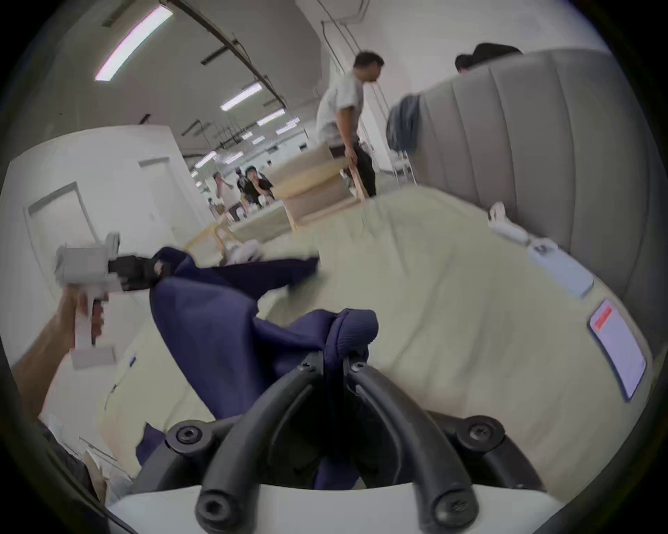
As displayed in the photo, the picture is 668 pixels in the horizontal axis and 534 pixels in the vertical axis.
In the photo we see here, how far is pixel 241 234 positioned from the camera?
81.05 inches

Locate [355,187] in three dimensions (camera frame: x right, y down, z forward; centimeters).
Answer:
(13.8, -50.9, 119.4)

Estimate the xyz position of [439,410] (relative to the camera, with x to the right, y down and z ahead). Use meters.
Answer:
(0.122, 0.166, 0.169)

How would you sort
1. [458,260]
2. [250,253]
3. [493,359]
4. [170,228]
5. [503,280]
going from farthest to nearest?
[170,228] → [250,253] → [458,260] → [503,280] → [493,359]

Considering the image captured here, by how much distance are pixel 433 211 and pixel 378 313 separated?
1.366 feet

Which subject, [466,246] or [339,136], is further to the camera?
[339,136]

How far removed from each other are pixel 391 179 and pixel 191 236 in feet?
11.980

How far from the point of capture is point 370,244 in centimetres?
55.0

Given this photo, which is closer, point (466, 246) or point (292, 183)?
point (466, 246)

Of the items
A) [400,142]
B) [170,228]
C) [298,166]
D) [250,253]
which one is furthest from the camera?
[170,228]

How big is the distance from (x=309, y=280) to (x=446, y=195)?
1.887ft

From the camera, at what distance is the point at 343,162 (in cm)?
103.6

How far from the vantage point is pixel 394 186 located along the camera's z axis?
276.1cm

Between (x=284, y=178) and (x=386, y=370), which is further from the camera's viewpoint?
(x=284, y=178)

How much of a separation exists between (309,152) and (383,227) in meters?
0.669

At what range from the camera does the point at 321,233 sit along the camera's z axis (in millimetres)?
797

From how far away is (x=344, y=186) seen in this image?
1.116 metres

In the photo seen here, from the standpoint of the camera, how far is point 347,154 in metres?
1.111

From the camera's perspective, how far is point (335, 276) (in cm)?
49.0

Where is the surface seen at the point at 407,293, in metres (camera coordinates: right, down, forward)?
(0.135, 0.047, 0.347)

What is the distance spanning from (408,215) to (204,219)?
382.7 centimetres

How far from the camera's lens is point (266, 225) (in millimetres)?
2040

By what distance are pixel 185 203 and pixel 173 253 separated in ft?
11.988
